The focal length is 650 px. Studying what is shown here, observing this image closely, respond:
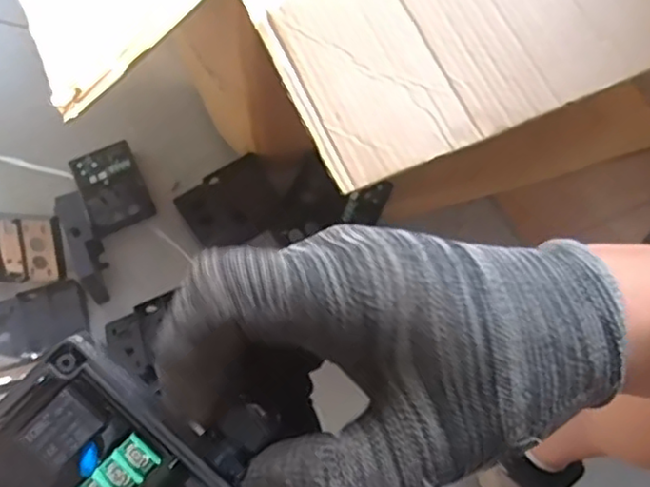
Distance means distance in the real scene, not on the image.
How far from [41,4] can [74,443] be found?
64.9cm

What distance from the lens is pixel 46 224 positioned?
0.78m

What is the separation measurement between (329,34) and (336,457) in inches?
18.01

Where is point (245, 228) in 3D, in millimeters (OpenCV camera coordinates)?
(-102, -19, 820)

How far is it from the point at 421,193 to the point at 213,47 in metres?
0.32

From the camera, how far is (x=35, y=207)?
2.806ft

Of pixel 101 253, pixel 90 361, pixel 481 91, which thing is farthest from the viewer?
pixel 101 253

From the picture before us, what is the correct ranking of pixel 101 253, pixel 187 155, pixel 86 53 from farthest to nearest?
pixel 187 155 → pixel 101 253 → pixel 86 53

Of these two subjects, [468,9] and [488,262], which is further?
[468,9]

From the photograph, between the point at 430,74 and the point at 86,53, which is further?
the point at 86,53

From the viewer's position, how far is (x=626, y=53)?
0.58 m

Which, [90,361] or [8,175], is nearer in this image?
[90,361]

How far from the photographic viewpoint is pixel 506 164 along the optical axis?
0.86 metres

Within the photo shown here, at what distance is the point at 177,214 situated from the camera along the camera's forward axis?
861mm

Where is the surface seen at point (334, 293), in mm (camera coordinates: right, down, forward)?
(3, 14, 182)

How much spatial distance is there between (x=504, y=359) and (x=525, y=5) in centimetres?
48.8

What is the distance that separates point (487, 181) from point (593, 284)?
2.212ft

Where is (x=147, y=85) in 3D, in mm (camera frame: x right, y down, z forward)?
(-279, -250, 1005)

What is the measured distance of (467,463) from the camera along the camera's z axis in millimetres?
194

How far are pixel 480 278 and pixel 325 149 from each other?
1.140 ft

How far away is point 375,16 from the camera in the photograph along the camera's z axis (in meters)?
0.58

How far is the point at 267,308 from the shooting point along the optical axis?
0.581 feet

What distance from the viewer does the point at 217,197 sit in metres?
0.82
